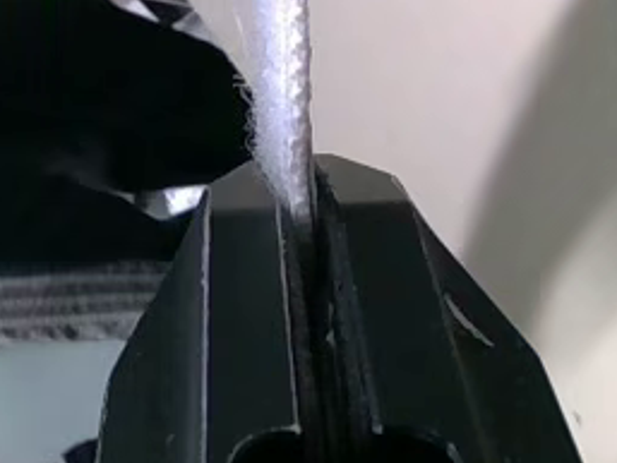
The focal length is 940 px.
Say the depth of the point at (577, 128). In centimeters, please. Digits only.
13.9
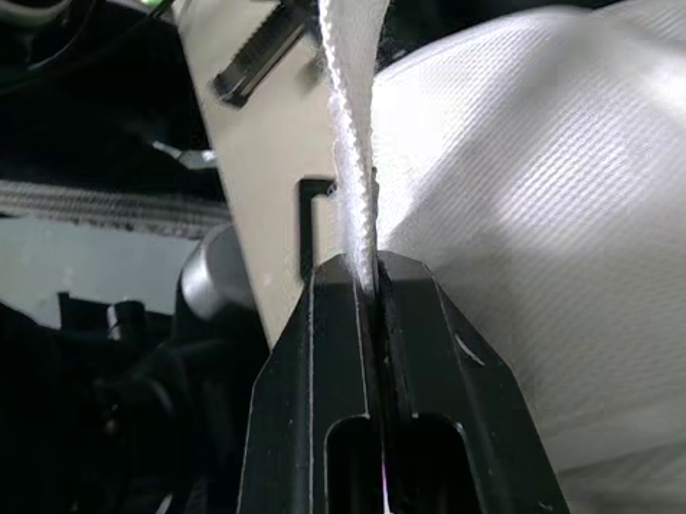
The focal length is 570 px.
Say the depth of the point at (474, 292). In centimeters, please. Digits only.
9.8
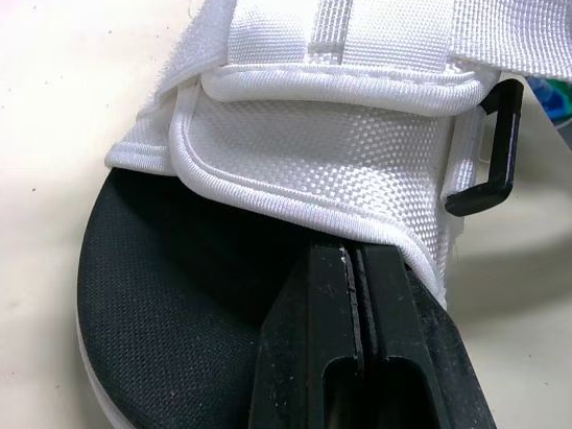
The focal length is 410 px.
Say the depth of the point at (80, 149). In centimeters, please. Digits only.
14.8
